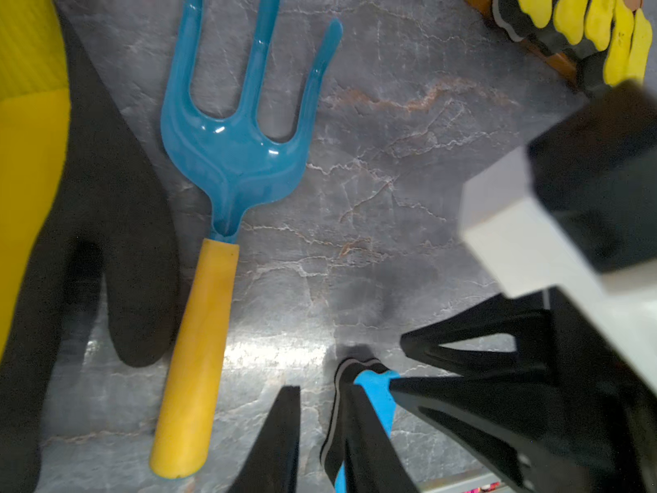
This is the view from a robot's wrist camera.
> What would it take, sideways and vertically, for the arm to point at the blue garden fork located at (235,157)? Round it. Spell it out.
four centimetres to the left, then six centimetres up
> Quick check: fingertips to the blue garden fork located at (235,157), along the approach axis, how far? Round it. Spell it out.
seven centimetres
